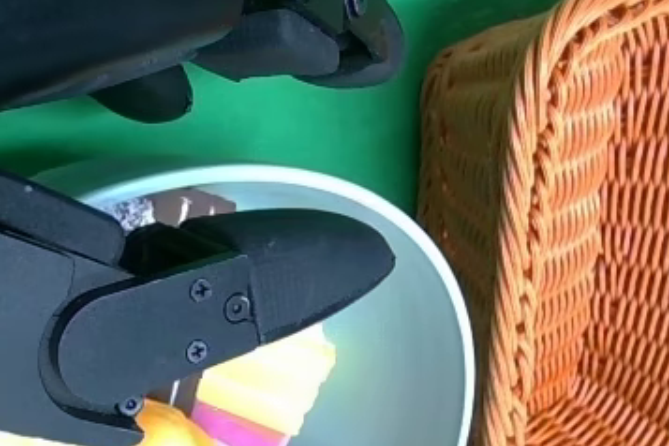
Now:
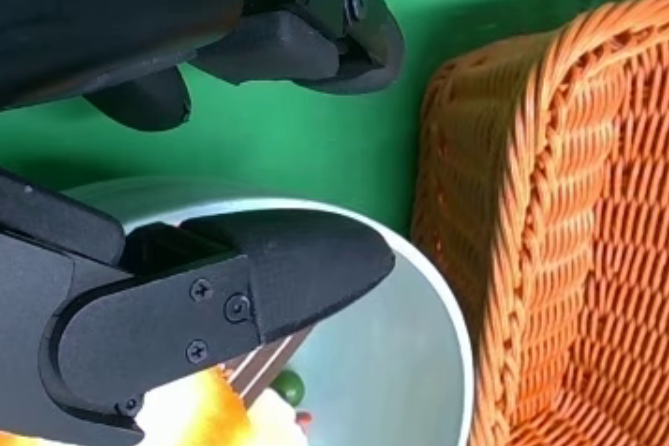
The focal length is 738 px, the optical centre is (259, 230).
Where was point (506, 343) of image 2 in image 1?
[519, 327]
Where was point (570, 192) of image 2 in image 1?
[575, 175]
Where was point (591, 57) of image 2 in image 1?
[587, 32]
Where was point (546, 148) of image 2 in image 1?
[548, 127]
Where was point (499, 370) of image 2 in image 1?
[513, 354]
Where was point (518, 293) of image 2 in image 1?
[528, 275]
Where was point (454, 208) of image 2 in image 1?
[459, 195]
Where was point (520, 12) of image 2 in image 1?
out of view
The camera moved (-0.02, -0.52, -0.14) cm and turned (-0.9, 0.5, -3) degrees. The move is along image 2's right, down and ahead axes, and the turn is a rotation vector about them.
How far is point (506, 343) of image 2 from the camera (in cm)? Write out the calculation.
Match in image 1: (519, 327)
Lens distortion: small
With the camera's turn undone = (519, 327) rotated by (0.9, -0.5, 3) degrees = (506, 328)
Shift in y = 328 - 343 = -15 px
Pixels from centre = 328 - 230 = 98 px
Depth = (focal length × move down - pixels from centre × move ahead) / shift = (738 × (-0.52) - 98 × (-0.14)) / (-15) = (-383.76 - (-13.72)) / (-15) = -370.04 / (-15) = 24.7 cm
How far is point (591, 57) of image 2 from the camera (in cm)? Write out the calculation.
Match in image 1: (587, 32)
Lens distortion: small
With the camera's turn undone = (587, 32) rotated by (0.9, -0.5, 3) degrees = (591, 38)
Shift in y = 38 - 57 = -19 px
Pixels from centre = 38 - 230 = -192 px
Depth = (focal length × move down - pixels from centre × move ahead) / shift = (738 × (-0.52) - (-192) × (-0.14)) / (-19) = (-383.76 - 26.88) / (-19) = -410.64 / (-19) = 21.6 cm
